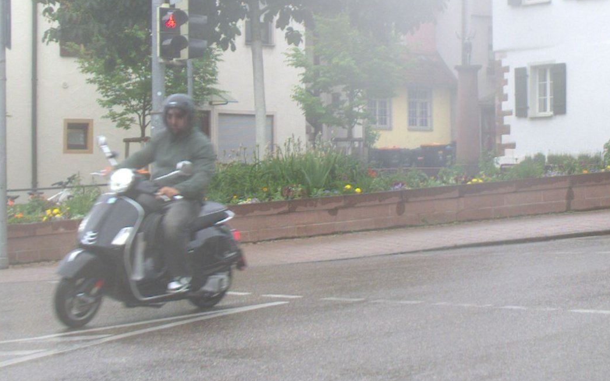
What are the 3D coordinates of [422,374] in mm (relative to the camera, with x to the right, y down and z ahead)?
(614, 953, 10502)

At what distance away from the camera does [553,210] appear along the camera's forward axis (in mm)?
25206

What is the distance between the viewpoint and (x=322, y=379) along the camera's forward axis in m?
10.6

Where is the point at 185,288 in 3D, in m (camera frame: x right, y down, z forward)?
(-0.87, 0.71, 14.49)

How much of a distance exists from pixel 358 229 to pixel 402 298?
9.47m

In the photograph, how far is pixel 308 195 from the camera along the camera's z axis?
82.9 feet

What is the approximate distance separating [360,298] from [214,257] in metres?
1.21

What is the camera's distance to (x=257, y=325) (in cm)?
1365

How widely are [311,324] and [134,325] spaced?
1525 mm

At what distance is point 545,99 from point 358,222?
29.4 metres

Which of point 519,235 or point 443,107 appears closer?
point 519,235

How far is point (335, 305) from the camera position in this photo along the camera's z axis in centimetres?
1469

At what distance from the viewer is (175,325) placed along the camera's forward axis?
13680mm

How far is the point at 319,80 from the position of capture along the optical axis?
4994 cm

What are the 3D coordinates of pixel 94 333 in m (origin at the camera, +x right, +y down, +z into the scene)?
(-1.41, 0.96, 13.42)

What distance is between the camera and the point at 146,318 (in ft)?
47.4

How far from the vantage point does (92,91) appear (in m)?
40.8

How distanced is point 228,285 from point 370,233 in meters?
9.52

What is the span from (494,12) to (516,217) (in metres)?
37.6

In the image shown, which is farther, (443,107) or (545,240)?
(443,107)
